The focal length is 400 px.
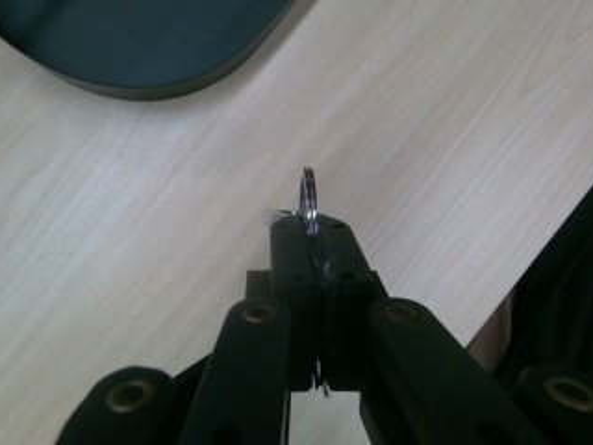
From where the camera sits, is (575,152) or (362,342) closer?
(362,342)

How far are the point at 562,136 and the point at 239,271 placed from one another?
0.200 m

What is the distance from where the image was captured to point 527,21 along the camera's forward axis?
0.231 m

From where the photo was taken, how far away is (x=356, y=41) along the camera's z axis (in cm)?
21.1

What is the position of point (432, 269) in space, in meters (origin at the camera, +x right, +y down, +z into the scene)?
(0.076, 0.027, 0.233)

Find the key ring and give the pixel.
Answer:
[308,195]

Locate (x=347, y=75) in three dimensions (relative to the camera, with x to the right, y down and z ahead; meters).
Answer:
(0.026, -0.077, 0.212)

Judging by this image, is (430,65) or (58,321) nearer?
(58,321)

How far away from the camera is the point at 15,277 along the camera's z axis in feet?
0.610

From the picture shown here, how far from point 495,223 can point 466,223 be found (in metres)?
0.018

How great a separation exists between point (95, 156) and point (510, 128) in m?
0.224

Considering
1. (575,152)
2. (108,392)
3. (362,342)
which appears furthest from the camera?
(575,152)

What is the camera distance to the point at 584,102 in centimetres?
24.3

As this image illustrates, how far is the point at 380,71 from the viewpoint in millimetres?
216

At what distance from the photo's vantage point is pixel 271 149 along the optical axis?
8.15 inches

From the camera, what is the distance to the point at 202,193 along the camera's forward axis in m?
0.202

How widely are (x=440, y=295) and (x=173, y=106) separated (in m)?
0.178

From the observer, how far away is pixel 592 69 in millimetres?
242
